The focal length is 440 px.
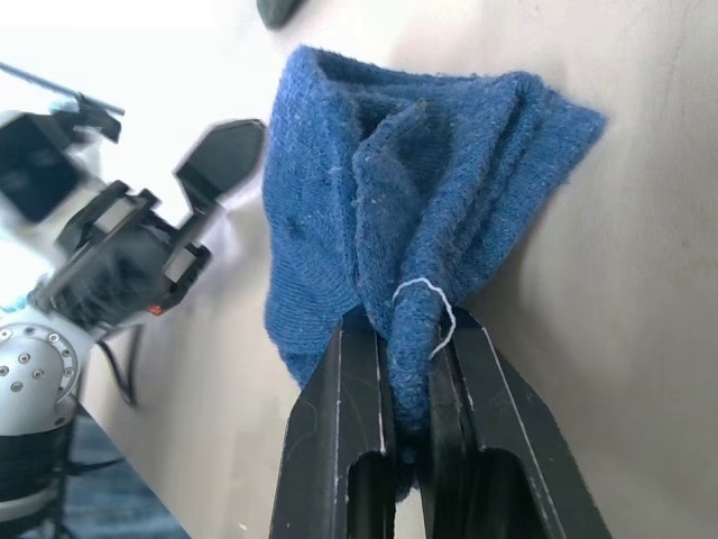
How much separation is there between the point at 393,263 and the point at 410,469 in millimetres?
33

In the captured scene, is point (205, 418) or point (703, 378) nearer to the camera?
point (703, 378)

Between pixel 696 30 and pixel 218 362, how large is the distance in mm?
203

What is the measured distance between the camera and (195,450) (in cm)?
20.9

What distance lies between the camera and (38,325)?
22.8 cm

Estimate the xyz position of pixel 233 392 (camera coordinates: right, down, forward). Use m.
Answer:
(-0.052, 0.054, 0.195)

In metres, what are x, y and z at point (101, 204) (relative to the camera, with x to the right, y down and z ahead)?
(-0.122, -0.031, 0.214)

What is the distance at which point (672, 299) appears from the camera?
3.31 inches

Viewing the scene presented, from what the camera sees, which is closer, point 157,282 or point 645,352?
point 645,352

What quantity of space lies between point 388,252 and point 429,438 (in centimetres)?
3.0

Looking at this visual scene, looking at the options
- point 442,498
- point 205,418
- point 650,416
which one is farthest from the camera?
point 205,418

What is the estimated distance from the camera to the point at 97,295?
219 mm

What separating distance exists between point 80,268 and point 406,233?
0.19 metres

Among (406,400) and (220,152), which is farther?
(220,152)

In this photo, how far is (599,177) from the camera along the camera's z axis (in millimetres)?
97

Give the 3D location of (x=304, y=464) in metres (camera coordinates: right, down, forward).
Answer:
(-0.006, 0.025, 0.057)

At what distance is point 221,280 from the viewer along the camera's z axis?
0.737ft

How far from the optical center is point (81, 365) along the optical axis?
24.4 cm

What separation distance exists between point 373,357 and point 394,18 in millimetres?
142

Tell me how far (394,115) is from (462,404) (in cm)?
6.5

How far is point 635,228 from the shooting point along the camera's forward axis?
0.09 metres

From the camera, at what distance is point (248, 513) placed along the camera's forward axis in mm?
170

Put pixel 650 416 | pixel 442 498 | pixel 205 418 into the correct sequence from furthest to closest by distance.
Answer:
pixel 205 418
pixel 650 416
pixel 442 498
